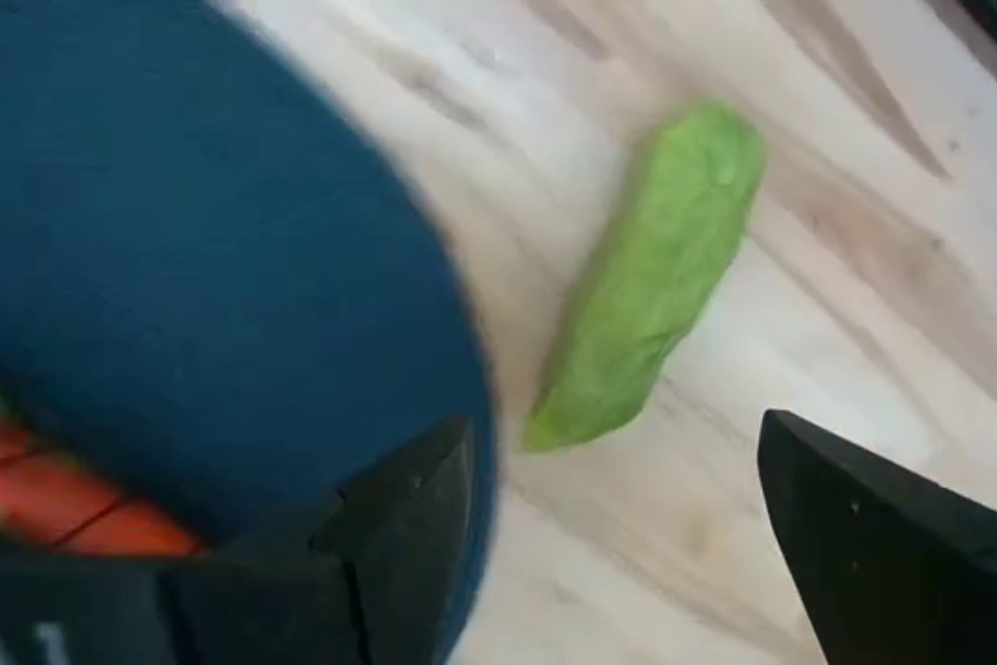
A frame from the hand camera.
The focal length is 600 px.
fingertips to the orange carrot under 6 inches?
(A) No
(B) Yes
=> (A) No
